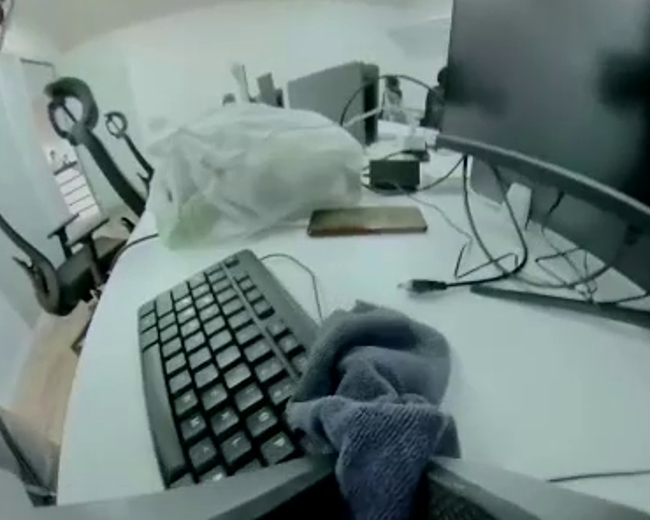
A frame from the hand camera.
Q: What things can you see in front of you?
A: Keyboard, cloth, phone, plastic bag, monitor, cables, chairs
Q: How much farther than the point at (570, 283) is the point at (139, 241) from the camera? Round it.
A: 24 cm
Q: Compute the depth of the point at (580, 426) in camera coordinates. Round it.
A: 10 cm
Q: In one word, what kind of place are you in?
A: Office
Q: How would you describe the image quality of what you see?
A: The view is brightly lit but slightly blurry, with a pale greenish tint.
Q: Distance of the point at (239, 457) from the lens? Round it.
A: 12 cm
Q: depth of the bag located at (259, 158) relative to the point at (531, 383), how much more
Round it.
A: 20 cm
